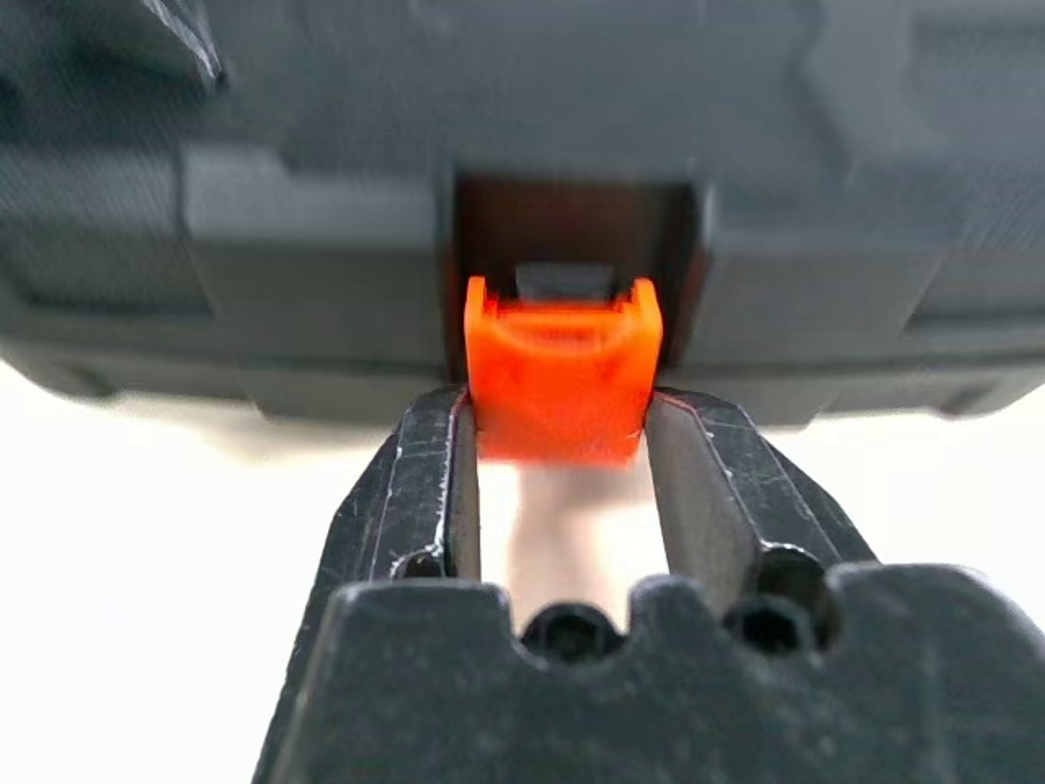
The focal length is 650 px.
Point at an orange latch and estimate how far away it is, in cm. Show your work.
Location: (560, 371)
Opposite edges: (468, 370), (653, 372)
Size in pixels = √((653 − 468)² + (372 − 370)²) = 185 px
Actual size ≈ 2.9 cm
Distance from the camera = focal length × actual size ÷ size in pixels = 650 × 2.9 ÷ 185 = 10.2 cm
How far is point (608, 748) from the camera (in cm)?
4.4
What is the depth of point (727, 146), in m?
0.099
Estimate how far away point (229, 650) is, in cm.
11.9
